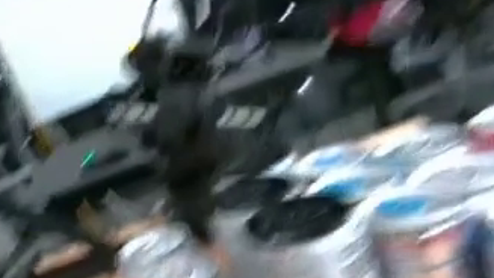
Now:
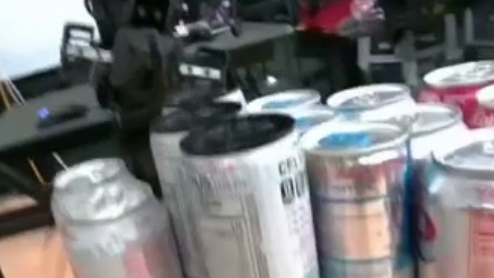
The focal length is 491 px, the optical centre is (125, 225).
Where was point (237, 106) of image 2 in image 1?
[289, 182]
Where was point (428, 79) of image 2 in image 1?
[477, 120]
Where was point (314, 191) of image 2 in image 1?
[381, 261]
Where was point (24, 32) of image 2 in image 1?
[59, 73]
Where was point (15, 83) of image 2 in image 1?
[55, 124]
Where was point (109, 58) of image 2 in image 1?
[153, 112]
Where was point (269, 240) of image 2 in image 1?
out of view
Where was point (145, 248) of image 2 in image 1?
out of view
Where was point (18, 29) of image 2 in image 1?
[53, 71]
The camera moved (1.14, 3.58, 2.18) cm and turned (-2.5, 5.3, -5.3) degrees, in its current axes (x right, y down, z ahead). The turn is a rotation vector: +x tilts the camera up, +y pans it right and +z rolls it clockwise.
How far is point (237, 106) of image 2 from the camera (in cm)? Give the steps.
Match in image 1: (289, 182)
Lens distortion: small
Corrected for the turn = (289, 182) rotated by (2.5, -5.3, 5.3) degrees = (245, 175)
Disparity in y = 175 - 106 = 69 px
Pixels from centre = 175 - 225 = -50 px
Depth = (focal length * move down - pixels from centre * move ahead) / disparity = (491 * 3.58 - (-50) * 2.18) / 69 = (1757.78 - (-109)) / 69 = 1866.78 / 69 = 27.1 cm
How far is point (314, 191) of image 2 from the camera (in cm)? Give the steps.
Match in image 1: (381, 261)
Lens distortion: small
Corrected for the turn = (381, 261) rotated by (2.5, -5.3, 5.3) degrees = (322, 259)
Disparity in y = 259 - 191 = 68 px
Pixels from centre = 259 - 225 = 34 px
Depth = (focal length * move down - pixels from centre * move ahead) / disparity = (491 * 3.58 - 34 * 2.18) / 68 = (1757.78 - 74.12) / 68 = 1683.66 / 68 = 24.8 cm
